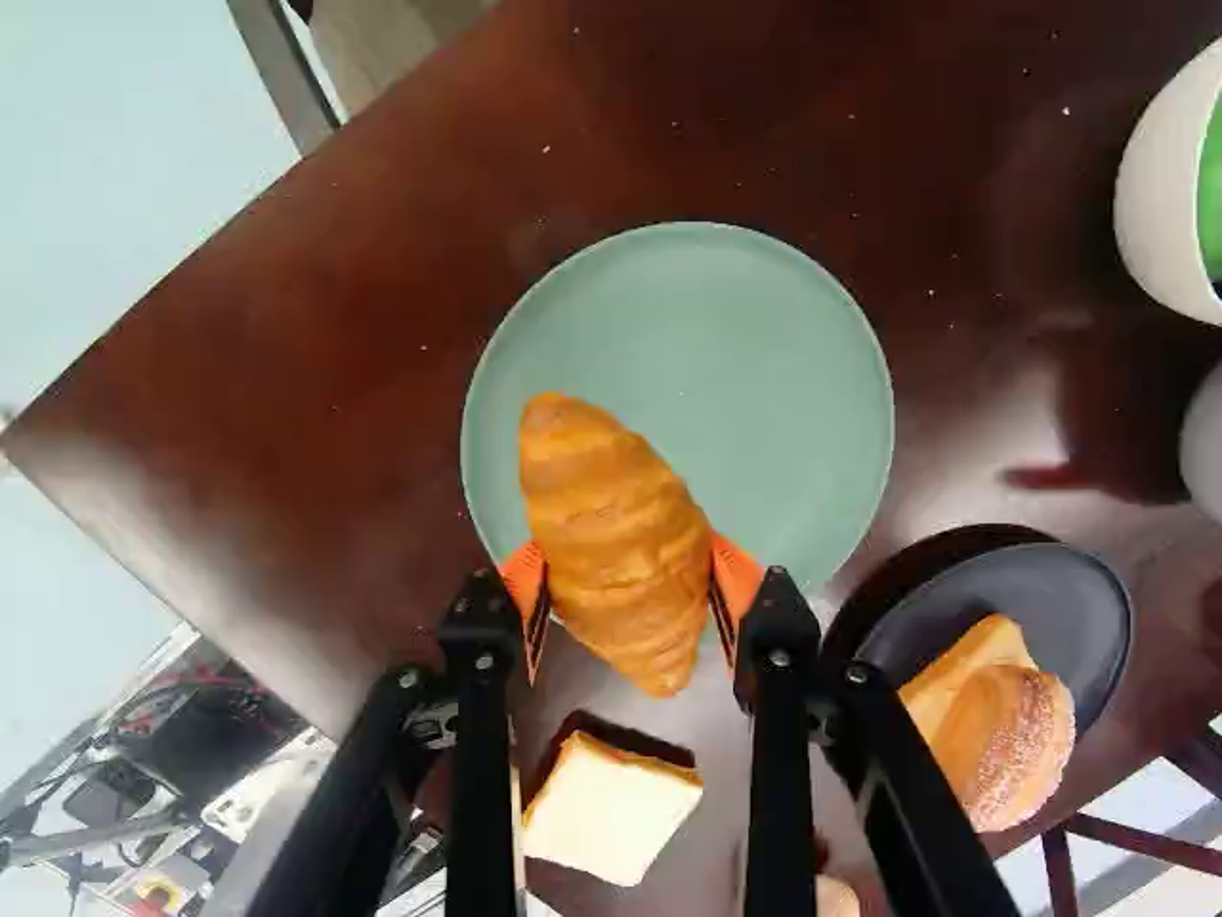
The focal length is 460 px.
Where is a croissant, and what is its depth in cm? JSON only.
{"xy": [615, 539], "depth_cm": 15.2}
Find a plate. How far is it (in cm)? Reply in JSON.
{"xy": [772, 392], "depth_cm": 27.5}
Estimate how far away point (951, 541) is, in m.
0.328
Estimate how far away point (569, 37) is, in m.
0.218
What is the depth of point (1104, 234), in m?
0.273
